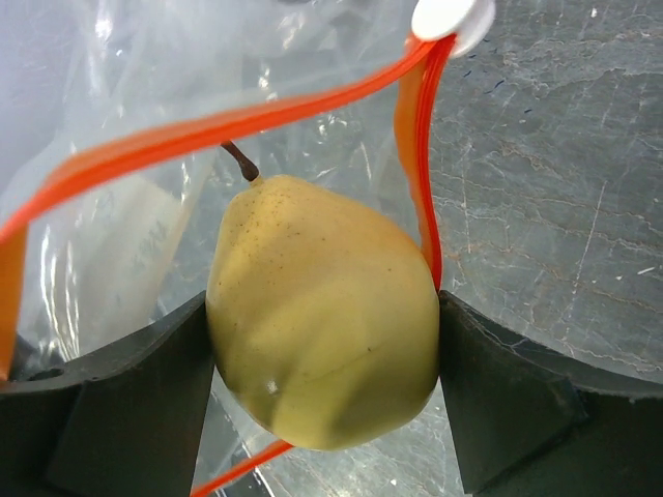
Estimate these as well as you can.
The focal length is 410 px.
* **estimated depth of pixel (419, 456) (mm):** 305
* **viewer distance to pixel (208, 318) (mm):** 120
* **pixel (571, 320) depth from viewpoint (mm):** 248
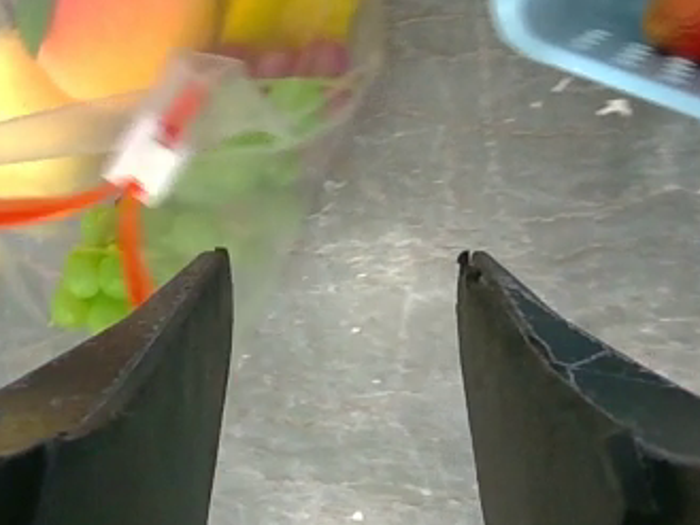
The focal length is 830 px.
* **estimated depth of pixel (467, 22) (mm):** 332
* **viewer distance to pixel (105, 3) (mm):** 285
* **pixel (505, 292) depth from viewpoint (mm):** 121
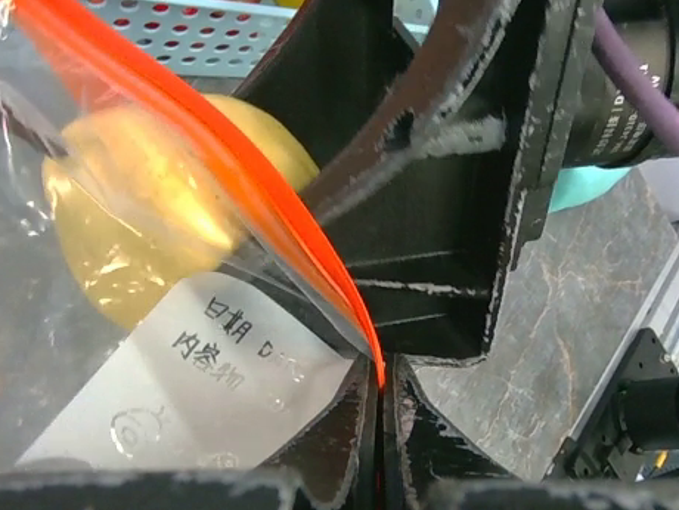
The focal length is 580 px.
* **estimated depth of pixel (440, 392) (mm):** 409
* **viewer distance to pixel (499, 345) (mm):** 452
* **pixel (135, 24) depth from viewpoint (mm):** 302
